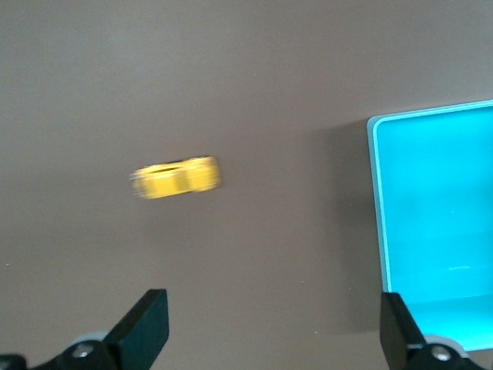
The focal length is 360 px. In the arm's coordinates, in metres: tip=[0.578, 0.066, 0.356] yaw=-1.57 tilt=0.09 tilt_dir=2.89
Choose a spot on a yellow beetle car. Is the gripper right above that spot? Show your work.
Yellow beetle car: pixel (196, 175)
Where the gripper would land: (296, 157)
Error right in the picture ≈ -0.139 m
Error up in the picture ≈ -0.018 m
Picture right, in the arm's axes = (cos(yaw), sin(yaw)) = (cos(-1.57), sin(-1.57)) = (0.001, -1.000)
Picture up, in the arm's axes = (-sin(yaw), cos(yaw)) = (1.000, 0.001)
Move = error right × picture right + error up × picture up = -0.139 × (0.001, -1.000) + (-0.018) × (1.000, 0.001) = (-0.018, 0.139) m
Target = tip + move = (0.578, 0.066) + (-0.018, 0.139) = (0.560, 0.205) m
Distance to move = √((-0.018)² + 0.139²) = 0.140 m
Lined up (within 0.02 m)? 0.140 ≥ 0.02, so no
